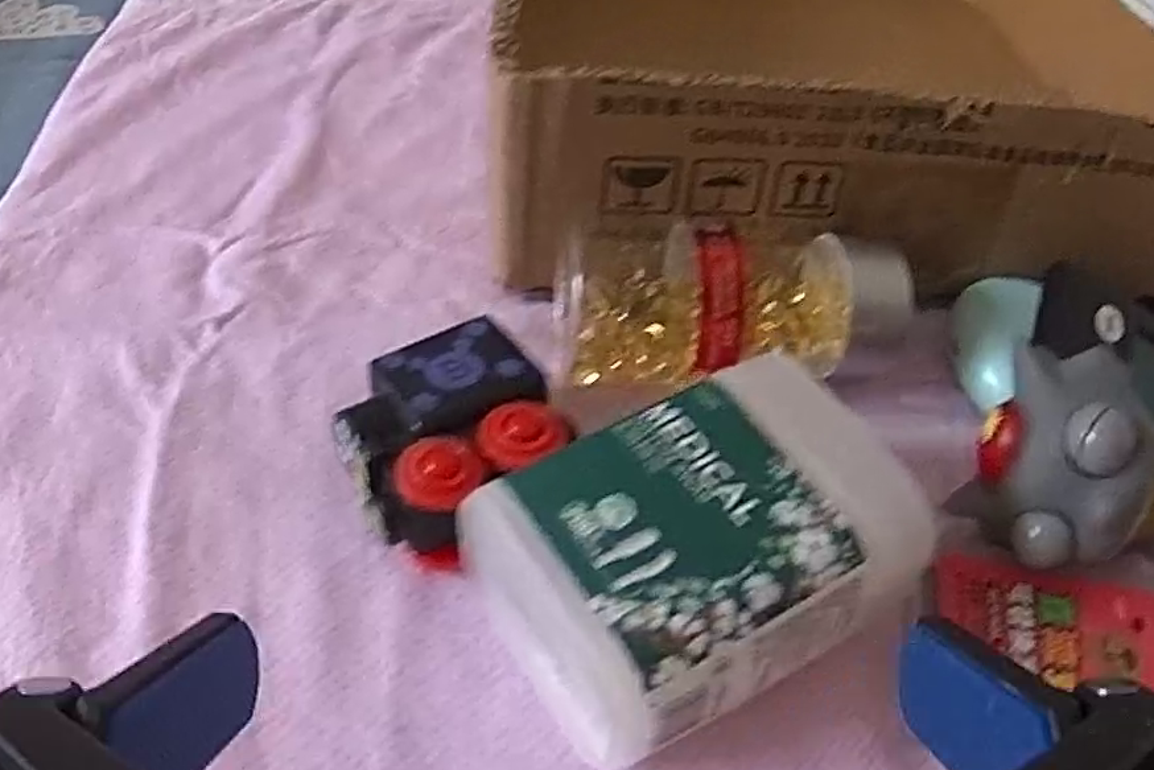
Prompt: Determine the 3D coordinates of the black block toy in the camera frame, defined as x forward, y left, z up, and express them in millimetres.
Response: (224, 30, -6)

Prompt: Relative to the camera, what is the 3D location of the medical bottle? Give three values in millimetres along the axes x forward, y left, z up.
Response: (187, -23, -31)

